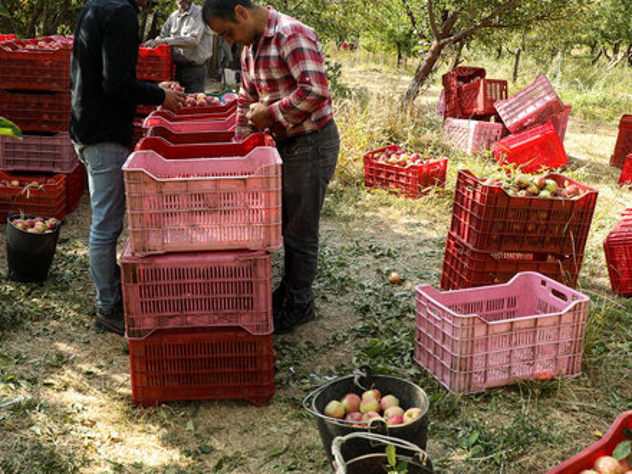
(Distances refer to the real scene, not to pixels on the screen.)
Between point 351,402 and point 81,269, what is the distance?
3179 mm

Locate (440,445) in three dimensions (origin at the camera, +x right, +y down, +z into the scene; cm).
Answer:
(64, 108, 338)

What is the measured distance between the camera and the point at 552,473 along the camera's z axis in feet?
8.61

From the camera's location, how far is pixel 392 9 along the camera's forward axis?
37.9ft

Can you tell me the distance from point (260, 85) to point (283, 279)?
1.42 m

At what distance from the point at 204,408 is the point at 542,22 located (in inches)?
355

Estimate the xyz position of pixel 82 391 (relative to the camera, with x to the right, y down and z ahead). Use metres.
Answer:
(-1.40, 0.92, 3.69)

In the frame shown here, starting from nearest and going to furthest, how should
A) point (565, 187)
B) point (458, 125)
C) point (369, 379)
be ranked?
point (369, 379) → point (565, 187) → point (458, 125)

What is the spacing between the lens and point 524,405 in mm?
3730

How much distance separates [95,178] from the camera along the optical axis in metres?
4.20

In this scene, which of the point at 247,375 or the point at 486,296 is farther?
the point at 486,296

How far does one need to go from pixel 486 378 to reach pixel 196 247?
1.85 meters

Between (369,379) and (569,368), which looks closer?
(369,379)

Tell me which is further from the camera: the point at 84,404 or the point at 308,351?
the point at 308,351

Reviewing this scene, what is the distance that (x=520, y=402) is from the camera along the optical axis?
3.75 m

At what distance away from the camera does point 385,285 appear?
17.7ft

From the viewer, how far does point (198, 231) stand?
130 inches

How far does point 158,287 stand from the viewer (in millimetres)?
3371

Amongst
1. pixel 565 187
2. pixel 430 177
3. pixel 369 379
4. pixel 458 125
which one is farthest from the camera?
pixel 458 125

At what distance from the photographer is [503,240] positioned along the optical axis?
4509 millimetres

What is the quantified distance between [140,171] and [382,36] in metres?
22.4

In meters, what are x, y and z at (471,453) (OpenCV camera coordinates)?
(0.78, 1.10, 3.32)

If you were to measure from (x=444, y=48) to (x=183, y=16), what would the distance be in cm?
456
